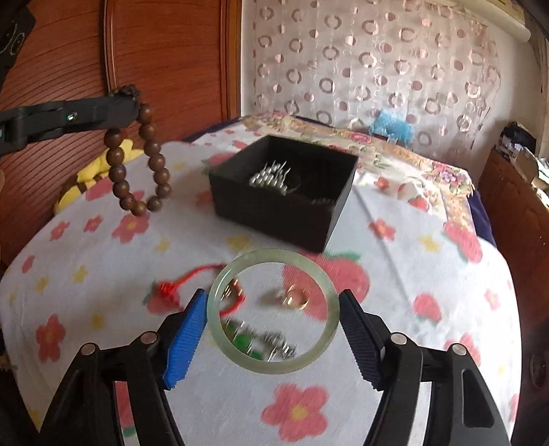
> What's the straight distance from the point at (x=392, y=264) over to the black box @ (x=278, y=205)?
~128 millimeters
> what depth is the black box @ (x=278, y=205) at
~194 millimeters
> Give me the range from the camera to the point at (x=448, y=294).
~171 millimeters
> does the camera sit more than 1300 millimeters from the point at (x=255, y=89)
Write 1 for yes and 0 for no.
1
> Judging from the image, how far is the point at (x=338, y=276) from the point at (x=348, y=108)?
~1982 millimeters
